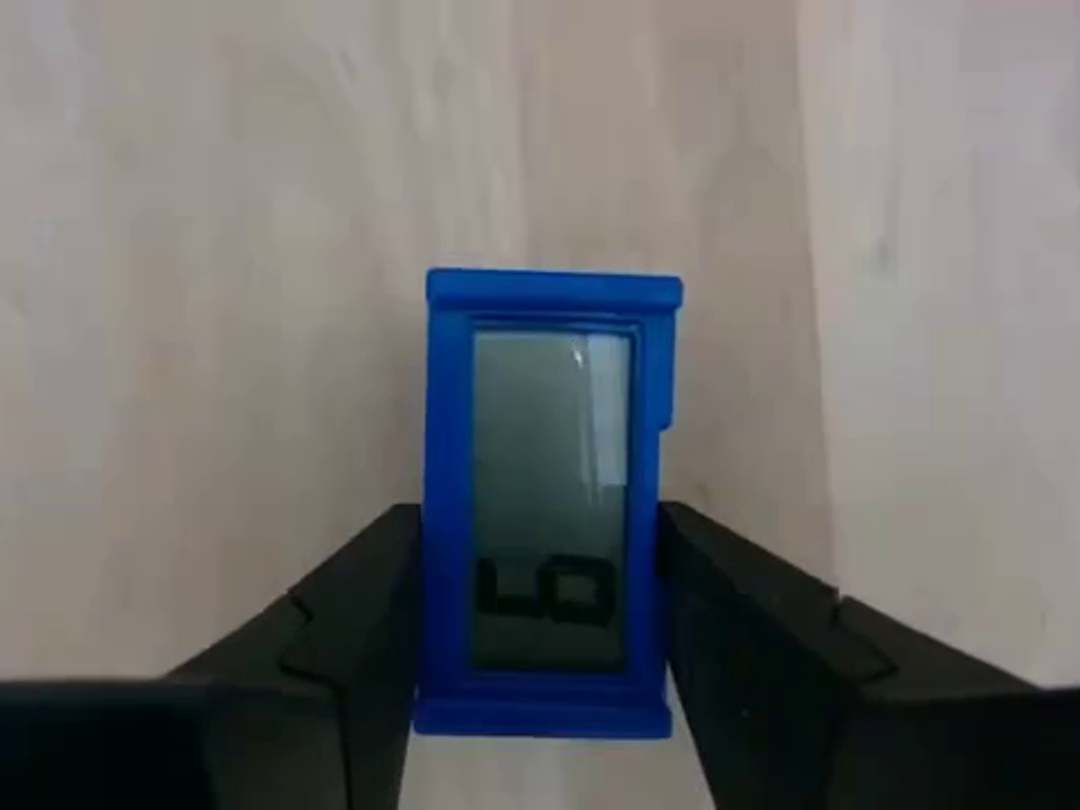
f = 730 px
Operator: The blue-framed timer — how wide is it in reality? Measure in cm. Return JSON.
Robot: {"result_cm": 3.1}
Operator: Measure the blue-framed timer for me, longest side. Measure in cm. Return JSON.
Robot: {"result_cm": 6.0}
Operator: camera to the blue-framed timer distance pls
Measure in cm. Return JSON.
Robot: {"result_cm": 9.8}
